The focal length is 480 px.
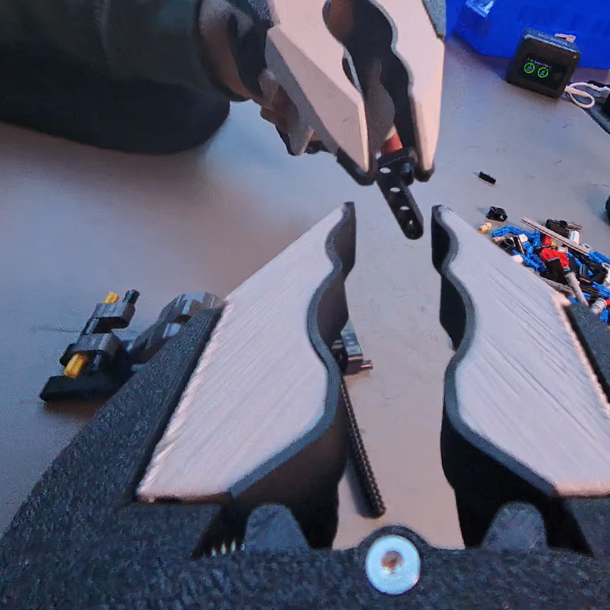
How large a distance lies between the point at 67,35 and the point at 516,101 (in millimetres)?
445

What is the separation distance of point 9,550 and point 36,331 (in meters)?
0.195

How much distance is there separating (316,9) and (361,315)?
15.6cm

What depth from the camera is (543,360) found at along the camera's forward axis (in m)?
0.077

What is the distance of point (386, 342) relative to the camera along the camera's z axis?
0.259 metres

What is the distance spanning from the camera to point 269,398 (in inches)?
3.15

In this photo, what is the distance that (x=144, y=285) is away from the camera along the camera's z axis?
269 mm

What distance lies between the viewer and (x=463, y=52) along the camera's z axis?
596 mm

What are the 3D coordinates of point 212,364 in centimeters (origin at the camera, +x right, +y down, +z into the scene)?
(-1.5, 1.0, 8.8)

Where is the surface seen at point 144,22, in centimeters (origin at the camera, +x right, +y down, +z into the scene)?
(-9.0, -16.6, 28.7)

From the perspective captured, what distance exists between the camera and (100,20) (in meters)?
0.297

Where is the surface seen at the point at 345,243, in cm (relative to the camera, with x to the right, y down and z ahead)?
(1.1, -1.6, 11.9)

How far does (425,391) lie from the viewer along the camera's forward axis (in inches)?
9.45

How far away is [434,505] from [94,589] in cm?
17.1

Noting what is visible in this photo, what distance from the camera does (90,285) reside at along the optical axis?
265mm

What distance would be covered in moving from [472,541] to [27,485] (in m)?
0.169

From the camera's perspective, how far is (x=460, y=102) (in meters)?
0.483
